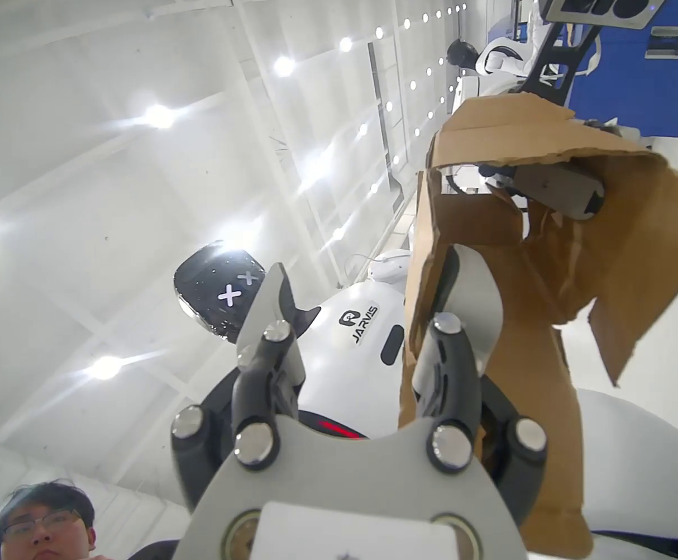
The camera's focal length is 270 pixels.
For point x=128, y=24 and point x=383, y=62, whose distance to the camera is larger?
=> Point x=383, y=62
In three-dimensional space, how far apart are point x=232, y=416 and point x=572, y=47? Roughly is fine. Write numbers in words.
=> Thirty centimetres
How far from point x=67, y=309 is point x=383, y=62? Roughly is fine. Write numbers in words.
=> Six hundred seventy-seven centimetres
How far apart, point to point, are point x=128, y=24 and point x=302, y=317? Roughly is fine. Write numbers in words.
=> Four hundred thirteen centimetres
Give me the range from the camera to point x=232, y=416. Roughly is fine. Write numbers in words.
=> Seven centimetres
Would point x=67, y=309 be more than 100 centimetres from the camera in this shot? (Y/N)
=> Y
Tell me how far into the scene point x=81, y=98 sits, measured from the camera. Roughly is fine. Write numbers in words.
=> Two hundred forty-six centimetres
